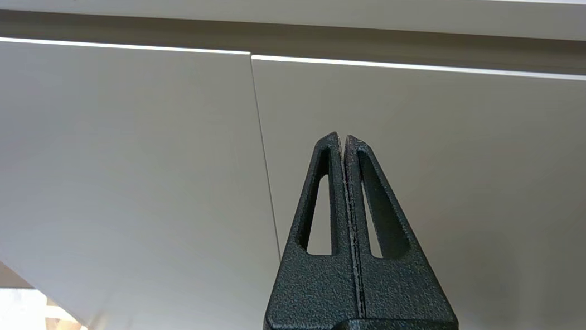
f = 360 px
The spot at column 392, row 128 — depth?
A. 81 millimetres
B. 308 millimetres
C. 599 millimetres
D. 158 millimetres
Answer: B. 308 millimetres
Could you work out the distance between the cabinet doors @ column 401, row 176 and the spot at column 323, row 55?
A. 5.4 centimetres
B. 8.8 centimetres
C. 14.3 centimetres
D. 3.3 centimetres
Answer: C. 14.3 centimetres
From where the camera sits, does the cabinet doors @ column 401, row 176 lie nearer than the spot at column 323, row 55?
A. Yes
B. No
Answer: B. No
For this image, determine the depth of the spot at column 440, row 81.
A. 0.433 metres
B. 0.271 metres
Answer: B. 0.271 metres
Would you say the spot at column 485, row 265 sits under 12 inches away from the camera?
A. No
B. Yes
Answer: A. No
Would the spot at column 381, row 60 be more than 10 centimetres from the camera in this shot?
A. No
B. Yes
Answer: B. Yes
